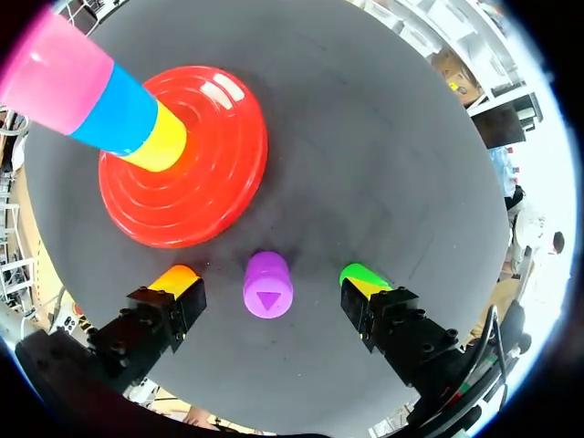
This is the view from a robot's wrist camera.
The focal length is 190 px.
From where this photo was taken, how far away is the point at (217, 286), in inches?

Approximately 6.2 inches

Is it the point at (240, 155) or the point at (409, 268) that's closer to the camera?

The point at (240, 155)

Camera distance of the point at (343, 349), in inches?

Approximately 6.8 inches

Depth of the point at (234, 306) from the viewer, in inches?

Approximately 6.3 inches

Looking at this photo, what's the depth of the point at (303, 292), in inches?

Approximately 6.5 inches

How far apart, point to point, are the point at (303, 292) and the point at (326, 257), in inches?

Approximately 1.5 inches

